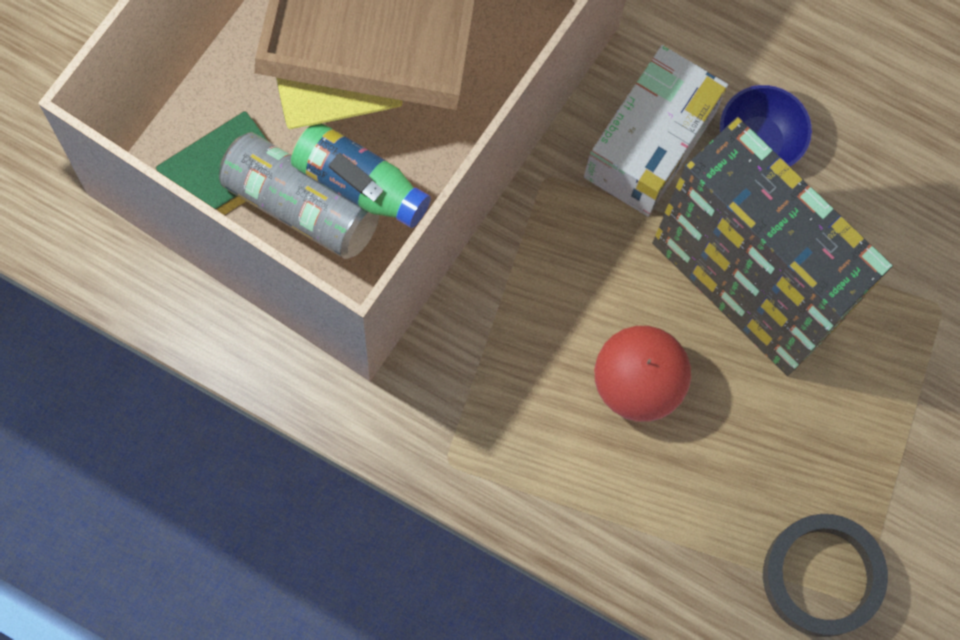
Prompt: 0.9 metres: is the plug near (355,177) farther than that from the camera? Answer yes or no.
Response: Yes.

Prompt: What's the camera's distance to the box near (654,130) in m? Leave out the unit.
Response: 1.56

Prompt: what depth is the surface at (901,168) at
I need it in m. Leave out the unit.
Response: 1.64

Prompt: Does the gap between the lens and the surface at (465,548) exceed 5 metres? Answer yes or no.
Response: No.

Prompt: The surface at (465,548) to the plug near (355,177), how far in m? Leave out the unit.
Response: 0.78

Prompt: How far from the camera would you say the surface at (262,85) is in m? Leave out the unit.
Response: 1.63

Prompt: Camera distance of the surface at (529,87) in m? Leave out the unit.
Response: 1.42

